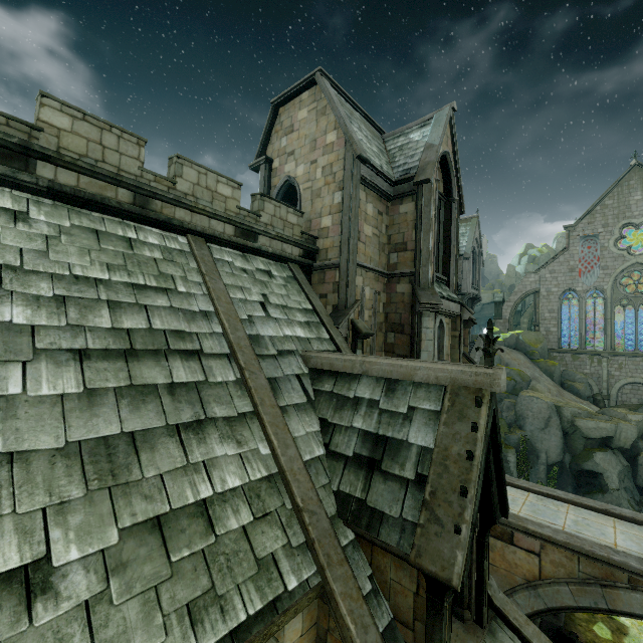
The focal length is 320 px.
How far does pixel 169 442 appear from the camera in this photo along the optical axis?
212 inches

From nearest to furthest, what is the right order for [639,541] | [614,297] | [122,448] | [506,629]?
1. [122,448]
2. [506,629]
3. [639,541]
4. [614,297]

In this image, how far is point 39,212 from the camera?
22.6 ft

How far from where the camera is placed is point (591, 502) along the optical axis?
1223 cm

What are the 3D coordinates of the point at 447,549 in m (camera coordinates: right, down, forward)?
(1.98, 3.57, 5.04)

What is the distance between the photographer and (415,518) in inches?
223

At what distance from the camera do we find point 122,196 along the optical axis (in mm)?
8227

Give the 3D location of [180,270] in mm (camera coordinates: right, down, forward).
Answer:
(-3722, -1338, 8477)

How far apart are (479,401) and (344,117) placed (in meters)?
12.4

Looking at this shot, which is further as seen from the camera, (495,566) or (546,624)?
(546,624)

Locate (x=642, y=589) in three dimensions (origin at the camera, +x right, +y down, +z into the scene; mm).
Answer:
(8612, 7183, 8625)

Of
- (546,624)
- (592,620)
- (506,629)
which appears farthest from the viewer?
(592,620)

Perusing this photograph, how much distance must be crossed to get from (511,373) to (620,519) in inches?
877

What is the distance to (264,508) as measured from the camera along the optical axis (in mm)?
5645

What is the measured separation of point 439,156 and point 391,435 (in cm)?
1301

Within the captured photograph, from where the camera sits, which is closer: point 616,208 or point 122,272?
point 122,272

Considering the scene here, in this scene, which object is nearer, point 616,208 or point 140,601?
point 140,601

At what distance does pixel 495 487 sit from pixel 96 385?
25.7ft

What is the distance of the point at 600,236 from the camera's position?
35438 millimetres

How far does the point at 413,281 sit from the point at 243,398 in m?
9.35

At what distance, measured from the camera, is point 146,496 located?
184 inches

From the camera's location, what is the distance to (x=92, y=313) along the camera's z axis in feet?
20.0

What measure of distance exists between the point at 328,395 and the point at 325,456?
149 cm
